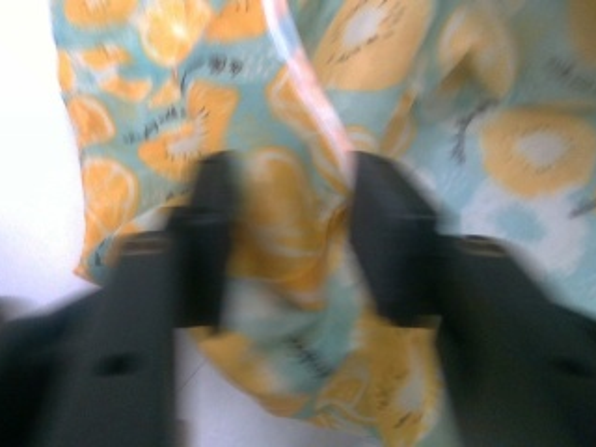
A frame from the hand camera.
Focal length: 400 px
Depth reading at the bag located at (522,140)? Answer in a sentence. From where the picture was taken, the bag located at (522,140) is about 19.1 cm away.
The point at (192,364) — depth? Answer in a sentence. In camera coordinates, the point at (192,364) has a depth of 18.0 cm.
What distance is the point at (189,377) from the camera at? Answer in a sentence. The camera sees the point at (189,377) at a depth of 17.8 cm.
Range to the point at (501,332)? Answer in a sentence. In this image, the depth of the point at (501,332) is roughly 6.4 cm.
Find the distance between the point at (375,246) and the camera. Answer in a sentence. Measured from the camera, the point at (375,246) is 9.1 cm away.
